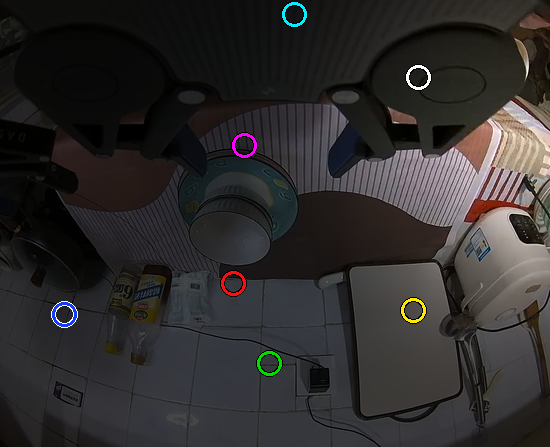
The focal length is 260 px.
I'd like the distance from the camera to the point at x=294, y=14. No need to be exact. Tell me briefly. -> Approximately 4 cm.
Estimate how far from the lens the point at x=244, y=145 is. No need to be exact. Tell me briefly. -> Estimated at 40 cm.
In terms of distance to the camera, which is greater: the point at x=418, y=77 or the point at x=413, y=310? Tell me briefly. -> the point at x=413, y=310
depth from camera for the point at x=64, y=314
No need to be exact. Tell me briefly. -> 60 cm.
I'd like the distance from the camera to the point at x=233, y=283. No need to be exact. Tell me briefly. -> 68 cm from the camera.
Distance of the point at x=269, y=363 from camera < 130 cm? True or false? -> True.
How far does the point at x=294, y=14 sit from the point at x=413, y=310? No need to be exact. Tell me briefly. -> roughly 65 cm
